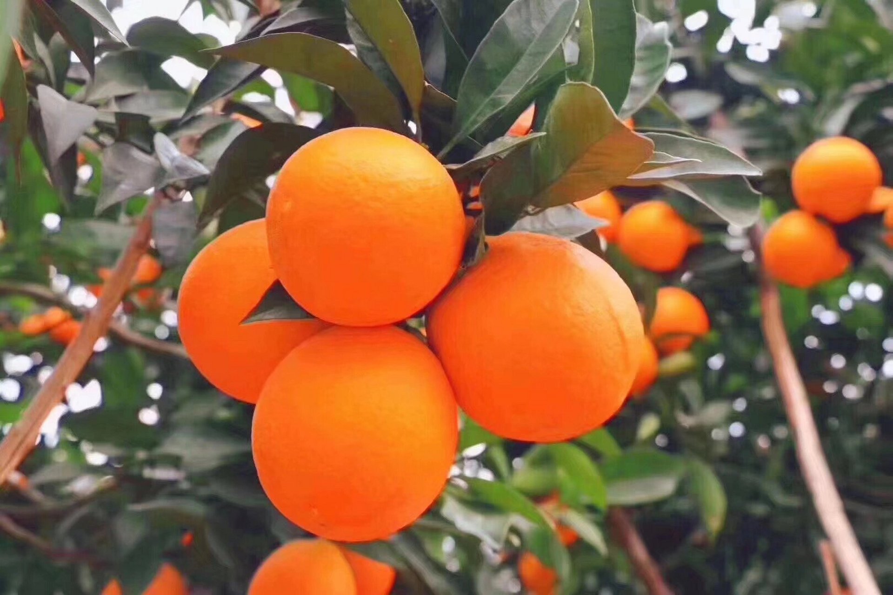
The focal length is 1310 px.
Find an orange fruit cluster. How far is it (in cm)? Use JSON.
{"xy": [375, 370], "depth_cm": 47.4}
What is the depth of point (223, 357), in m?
0.52
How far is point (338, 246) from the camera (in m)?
0.45
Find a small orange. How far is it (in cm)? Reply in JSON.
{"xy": [355, 432], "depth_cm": 46.5}
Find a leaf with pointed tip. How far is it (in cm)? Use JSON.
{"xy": [326, 72], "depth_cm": 50.1}
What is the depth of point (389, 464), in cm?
46.4
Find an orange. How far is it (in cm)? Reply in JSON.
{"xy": [538, 338], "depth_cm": 47.0}
